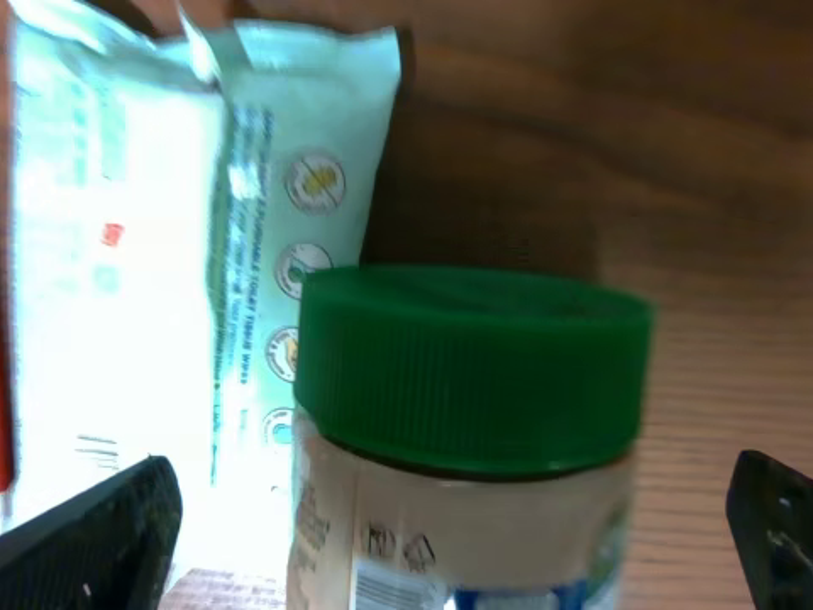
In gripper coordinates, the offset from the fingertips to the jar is 0.4 cm right, 2.8 cm up and 0.4 cm back.
